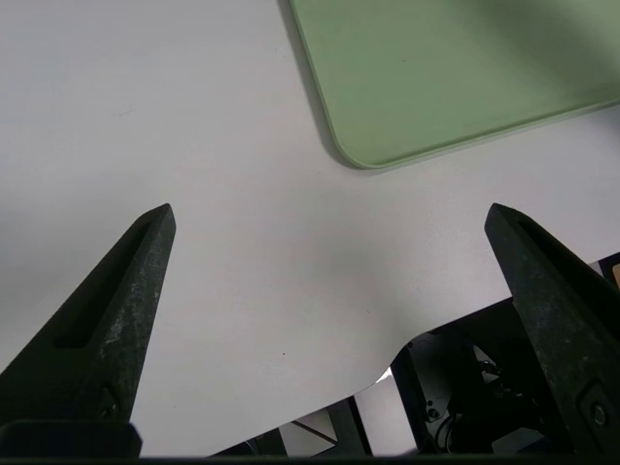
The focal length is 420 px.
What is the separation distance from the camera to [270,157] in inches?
13.25

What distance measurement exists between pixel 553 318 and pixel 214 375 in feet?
0.881

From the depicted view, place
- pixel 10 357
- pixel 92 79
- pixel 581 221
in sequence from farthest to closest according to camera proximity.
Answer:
1. pixel 581 221
2. pixel 92 79
3. pixel 10 357

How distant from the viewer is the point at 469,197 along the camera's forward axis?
0.382 metres

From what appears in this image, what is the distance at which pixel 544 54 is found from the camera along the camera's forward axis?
0.415 m

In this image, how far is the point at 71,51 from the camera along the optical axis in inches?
11.91

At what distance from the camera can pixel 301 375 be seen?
0.330 m

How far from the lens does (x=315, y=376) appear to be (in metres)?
0.333

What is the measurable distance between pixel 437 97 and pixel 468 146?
0.053 metres

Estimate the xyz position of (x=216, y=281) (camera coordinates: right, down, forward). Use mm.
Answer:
(-72, 38, 318)

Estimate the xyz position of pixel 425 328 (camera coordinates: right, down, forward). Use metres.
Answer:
(0.099, 0.082, 0.361)

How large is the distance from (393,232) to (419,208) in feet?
0.108

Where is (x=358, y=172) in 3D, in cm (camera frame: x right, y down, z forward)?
(4.1, -5.1, 35.6)

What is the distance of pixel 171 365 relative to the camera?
0.999ft

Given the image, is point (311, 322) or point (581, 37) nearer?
point (311, 322)

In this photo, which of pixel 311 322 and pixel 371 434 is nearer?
pixel 311 322

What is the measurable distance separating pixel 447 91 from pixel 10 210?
14.56 inches

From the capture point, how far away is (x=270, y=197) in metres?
0.335

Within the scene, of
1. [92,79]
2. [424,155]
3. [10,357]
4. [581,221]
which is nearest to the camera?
[10,357]

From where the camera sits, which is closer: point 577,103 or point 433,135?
point 433,135

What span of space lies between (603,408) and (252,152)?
0.953ft

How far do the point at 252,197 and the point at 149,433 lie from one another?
190mm

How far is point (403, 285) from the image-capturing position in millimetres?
359
